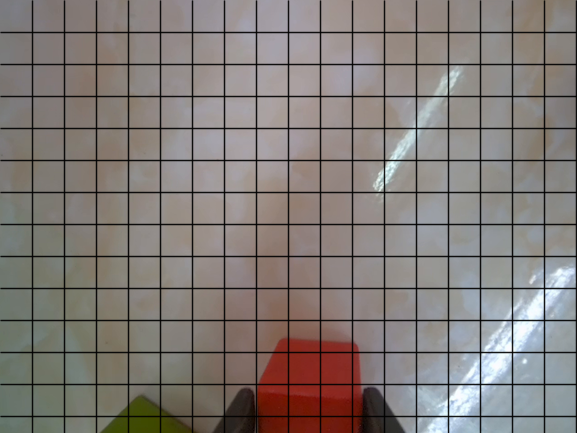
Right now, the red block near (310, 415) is 1.3cm from the gripper tips.
